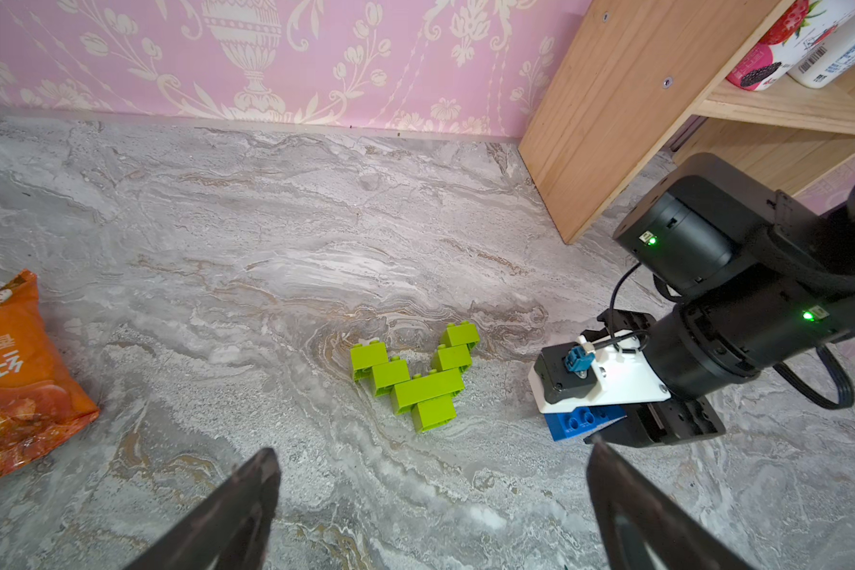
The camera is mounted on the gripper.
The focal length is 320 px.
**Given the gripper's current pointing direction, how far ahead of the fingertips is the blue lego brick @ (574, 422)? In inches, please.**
5.2

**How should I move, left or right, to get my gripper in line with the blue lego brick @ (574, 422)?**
right

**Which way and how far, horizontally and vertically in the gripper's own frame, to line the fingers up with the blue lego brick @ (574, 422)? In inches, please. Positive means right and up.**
4.7, -5.6

